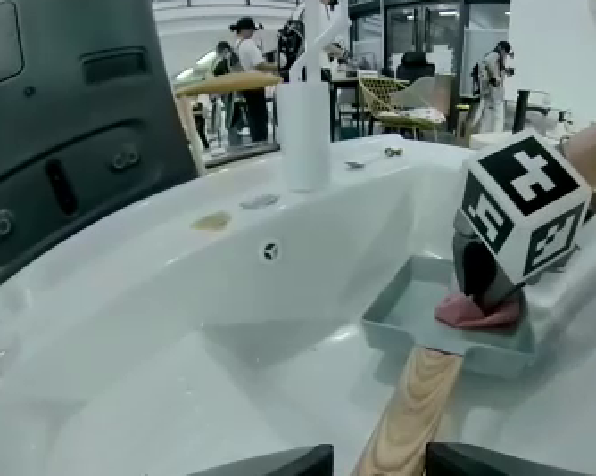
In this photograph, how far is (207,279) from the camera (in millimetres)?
242

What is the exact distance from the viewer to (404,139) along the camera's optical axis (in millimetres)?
488

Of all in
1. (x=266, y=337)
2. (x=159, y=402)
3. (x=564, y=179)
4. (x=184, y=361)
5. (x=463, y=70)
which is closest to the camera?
(x=564, y=179)

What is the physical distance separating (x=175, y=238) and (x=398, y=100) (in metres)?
2.298

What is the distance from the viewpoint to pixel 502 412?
0.151m

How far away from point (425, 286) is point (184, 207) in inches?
12.55

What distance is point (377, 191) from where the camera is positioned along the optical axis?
1.142 ft

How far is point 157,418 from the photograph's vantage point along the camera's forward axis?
0.147 m

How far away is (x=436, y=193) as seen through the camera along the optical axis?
0.383m

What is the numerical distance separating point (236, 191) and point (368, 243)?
0.575ft

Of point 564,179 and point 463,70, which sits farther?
point 463,70

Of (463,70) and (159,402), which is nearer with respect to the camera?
(159,402)

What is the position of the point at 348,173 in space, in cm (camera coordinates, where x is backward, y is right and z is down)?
(-35.6, 6.4, -8.6)

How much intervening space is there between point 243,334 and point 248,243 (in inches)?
3.51

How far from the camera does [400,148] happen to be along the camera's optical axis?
45.2 cm

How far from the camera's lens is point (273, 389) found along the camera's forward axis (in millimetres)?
239

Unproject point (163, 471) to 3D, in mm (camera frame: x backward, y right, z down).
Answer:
(-109, -82, 115)

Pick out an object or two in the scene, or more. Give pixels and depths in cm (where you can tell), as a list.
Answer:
- pan (411, 323)
- handle (402, 432)
- tap column (304, 125): 29.5 cm
- scrubber (479, 316): 24.6 cm
- large dark grey bin (20, 54)
